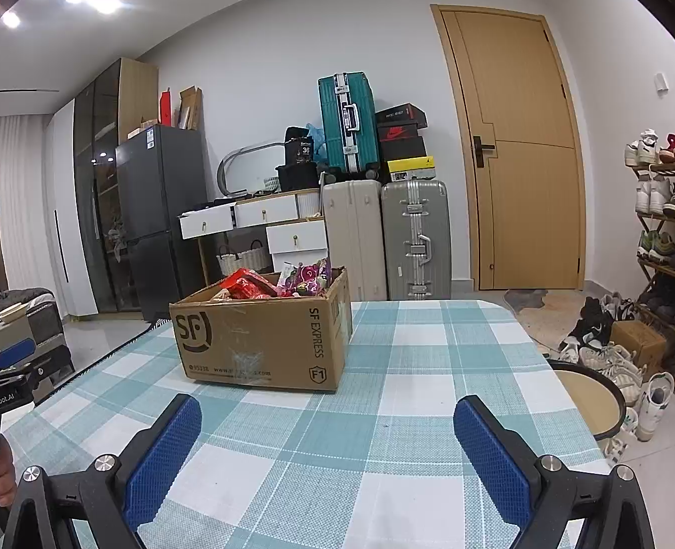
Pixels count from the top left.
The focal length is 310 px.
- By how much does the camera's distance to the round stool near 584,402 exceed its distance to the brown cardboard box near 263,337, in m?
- 0.108 metres
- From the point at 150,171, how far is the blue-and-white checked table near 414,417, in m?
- 2.695 metres
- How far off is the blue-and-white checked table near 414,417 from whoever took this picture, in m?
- 0.293 metres
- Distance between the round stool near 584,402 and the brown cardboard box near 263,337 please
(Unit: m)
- 0.663 metres
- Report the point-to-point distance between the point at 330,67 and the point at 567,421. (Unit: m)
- 2.875 metres
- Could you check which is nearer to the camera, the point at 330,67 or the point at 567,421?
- the point at 567,421
